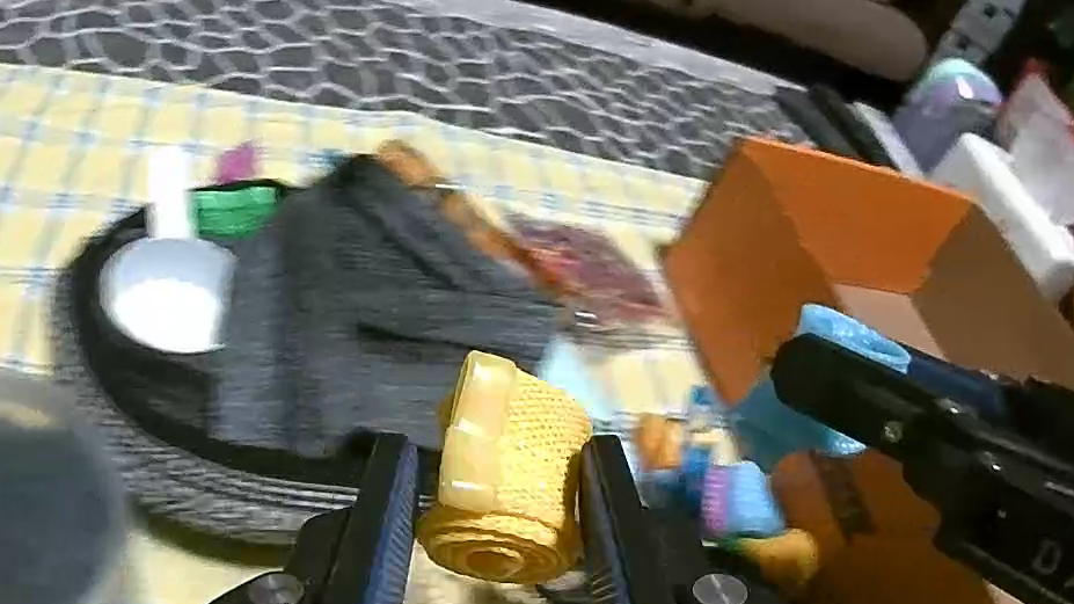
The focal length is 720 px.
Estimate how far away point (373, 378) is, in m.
0.21
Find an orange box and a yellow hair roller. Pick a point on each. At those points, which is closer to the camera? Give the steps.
Orange box: at (774, 220), depth: about 31.1 cm
Yellow hair roller: at (503, 523), depth: about 11.2 cm
Compare the depths: 11.2 < 31.1
Closer to the camera: yellow hair roller
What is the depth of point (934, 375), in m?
0.16
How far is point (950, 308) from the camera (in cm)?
44.2
